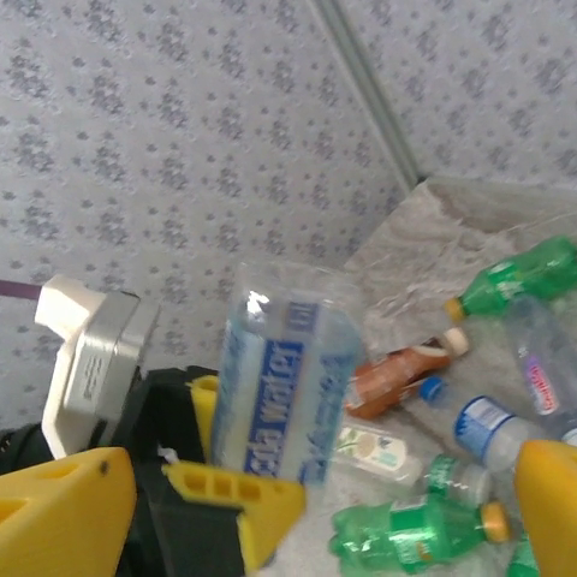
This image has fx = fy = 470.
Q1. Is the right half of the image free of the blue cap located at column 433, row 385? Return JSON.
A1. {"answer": "no"}

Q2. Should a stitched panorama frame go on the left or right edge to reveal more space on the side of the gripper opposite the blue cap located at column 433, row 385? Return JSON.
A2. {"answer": "left"}

